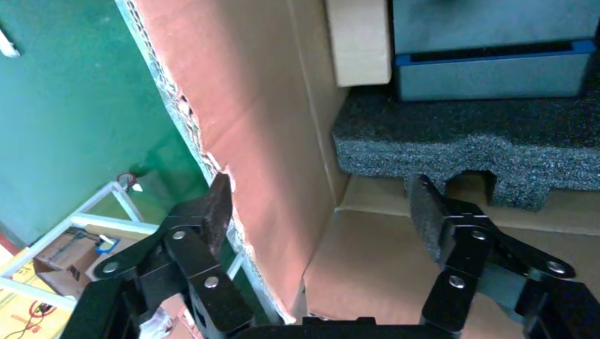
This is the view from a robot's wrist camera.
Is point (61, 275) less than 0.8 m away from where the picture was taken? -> no
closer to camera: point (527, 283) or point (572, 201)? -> point (527, 283)
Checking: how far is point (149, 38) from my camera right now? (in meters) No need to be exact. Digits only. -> 0.13
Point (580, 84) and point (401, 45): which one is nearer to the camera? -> point (580, 84)
